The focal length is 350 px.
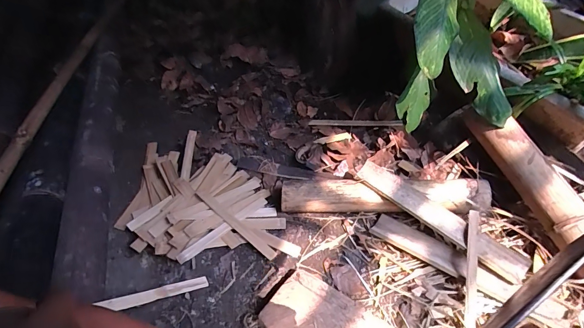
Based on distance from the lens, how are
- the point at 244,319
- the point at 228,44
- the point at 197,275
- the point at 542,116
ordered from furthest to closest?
the point at 228,44 → the point at 542,116 → the point at 197,275 → the point at 244,319

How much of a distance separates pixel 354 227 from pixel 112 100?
33.25 inches

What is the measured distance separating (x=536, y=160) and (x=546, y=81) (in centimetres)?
15.7

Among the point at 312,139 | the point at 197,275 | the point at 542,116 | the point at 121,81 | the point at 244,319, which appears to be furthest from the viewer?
the point at 121,81

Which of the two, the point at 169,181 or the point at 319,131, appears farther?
the point at 319,131

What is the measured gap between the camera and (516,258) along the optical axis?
2.050ft

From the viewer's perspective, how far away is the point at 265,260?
28.11 inches

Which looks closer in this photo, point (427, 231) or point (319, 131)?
point (427, 231)

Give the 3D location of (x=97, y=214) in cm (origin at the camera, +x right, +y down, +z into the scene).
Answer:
(-41.8, 10.9, 74.3)

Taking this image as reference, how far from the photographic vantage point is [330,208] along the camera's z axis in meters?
0.75

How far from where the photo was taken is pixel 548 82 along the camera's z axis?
68.0cm

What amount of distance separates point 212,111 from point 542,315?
93.1 centimetres

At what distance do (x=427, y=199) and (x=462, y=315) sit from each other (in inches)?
8.64

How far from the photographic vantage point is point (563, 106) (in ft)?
2.28

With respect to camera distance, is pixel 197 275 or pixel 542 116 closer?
pixel 197 275

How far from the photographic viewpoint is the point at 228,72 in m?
1.30

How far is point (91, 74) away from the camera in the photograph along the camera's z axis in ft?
3.77

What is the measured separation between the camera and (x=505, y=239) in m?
0.69

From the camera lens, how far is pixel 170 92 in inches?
49.40

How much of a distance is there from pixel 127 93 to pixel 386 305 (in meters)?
1.00

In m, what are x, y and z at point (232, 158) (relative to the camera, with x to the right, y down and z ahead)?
(-0.157, -0.015, 0.910)

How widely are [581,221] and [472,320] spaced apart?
258mm

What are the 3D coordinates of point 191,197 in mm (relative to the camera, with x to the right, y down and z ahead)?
(-229, 77, 784)
